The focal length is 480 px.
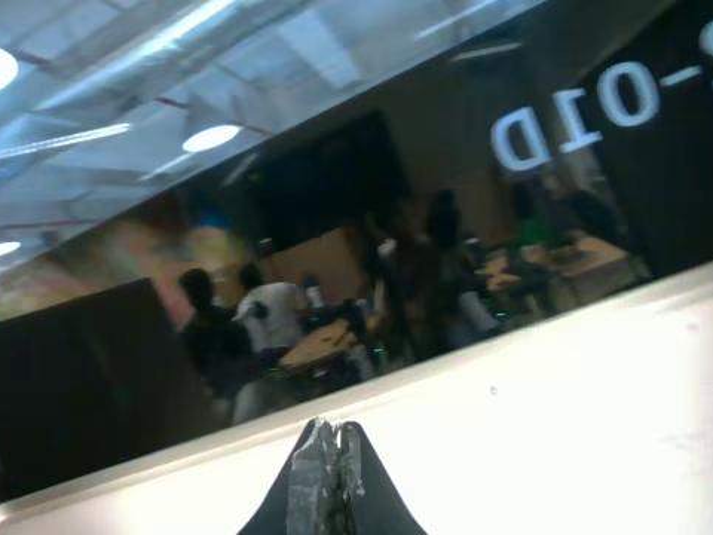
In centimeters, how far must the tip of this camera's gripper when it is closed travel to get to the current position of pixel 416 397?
67.9

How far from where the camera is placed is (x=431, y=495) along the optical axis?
766 mm

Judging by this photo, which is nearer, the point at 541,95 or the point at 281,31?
the point at 541,95

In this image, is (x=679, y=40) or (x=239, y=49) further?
(x=239, y=49)

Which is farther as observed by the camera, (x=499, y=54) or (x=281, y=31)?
(x=281, y=31)

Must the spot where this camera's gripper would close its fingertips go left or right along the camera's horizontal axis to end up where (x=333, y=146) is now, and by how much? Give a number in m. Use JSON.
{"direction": "left", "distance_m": 0.037}

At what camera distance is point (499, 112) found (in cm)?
73.6

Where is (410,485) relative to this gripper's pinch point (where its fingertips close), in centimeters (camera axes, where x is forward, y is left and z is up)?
(67.5, -8.9, -31.2)

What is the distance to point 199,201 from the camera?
3.031ft

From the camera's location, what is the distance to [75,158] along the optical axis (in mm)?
1052

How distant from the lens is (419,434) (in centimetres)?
75.4

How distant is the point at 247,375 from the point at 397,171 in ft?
1.50

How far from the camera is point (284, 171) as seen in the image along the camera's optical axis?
2.834 ft

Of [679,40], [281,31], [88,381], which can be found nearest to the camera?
[679,40]

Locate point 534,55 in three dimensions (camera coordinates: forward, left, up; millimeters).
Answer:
(714, -260, 311)

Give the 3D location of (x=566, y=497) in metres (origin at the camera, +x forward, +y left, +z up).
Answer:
(0.728, -0.314, -0.343)

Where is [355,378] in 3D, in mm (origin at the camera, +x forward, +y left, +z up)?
(831, 2, -190)

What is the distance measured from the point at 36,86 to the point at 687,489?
1387 millimetres

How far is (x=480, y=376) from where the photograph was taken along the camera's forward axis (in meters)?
0.72

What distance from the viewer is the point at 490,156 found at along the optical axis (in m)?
0.75

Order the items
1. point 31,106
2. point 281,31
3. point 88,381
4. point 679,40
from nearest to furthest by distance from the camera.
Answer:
point 679,40 < point 281,31 < point 88,381 < point 31,106

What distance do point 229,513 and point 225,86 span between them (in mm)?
791

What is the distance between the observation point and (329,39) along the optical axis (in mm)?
849

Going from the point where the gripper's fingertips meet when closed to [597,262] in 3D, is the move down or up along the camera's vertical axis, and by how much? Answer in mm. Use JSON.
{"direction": "up", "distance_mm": 42}

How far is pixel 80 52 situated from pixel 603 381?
1131 millimetres

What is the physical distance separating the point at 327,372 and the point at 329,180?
1.096ft

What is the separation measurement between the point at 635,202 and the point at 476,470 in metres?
0.46
